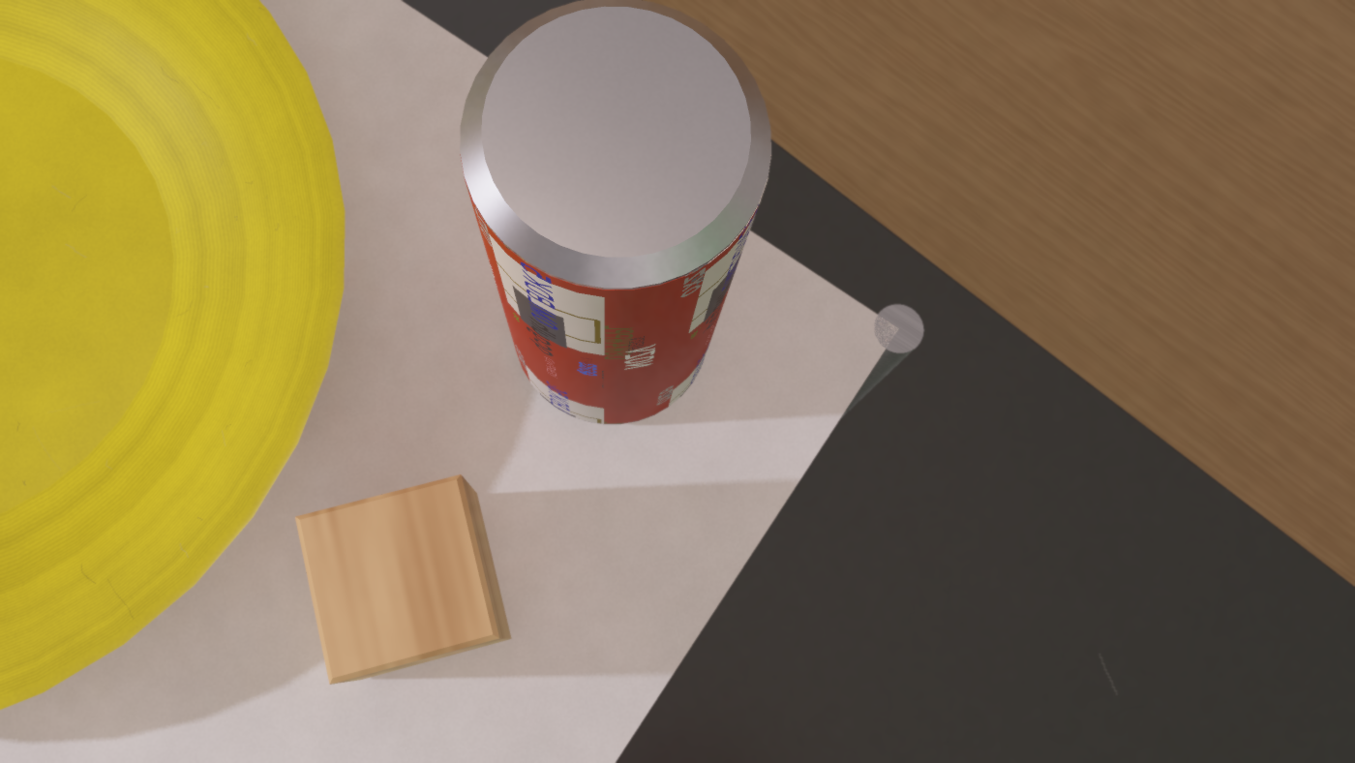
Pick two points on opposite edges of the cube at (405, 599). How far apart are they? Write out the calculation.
Actual size ≈ 4.0 cm
Edge pixels: (379, 494), (421, 662)
Apparent size = √((421 − 379)² + (662 − 494)²) = 173 px
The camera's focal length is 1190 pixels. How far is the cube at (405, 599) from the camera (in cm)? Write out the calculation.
Depth = focal length × actual size / apparent size = 1190 × 4.0 / 173 = 27.5 cm
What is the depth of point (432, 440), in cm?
32.0
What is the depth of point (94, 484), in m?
0.305
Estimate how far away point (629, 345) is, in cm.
23.5
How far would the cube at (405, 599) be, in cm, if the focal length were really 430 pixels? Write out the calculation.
Depth = focal length × actual size / apparent size = 430 × 4.0 / 173 = 9.9 cm
